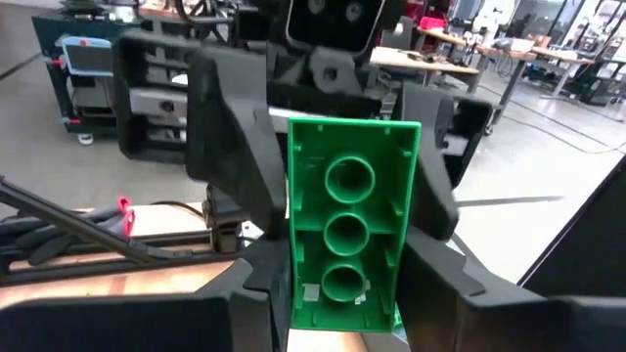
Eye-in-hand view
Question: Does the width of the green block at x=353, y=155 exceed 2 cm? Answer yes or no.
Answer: yes

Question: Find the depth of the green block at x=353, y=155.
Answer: 7.8 cm

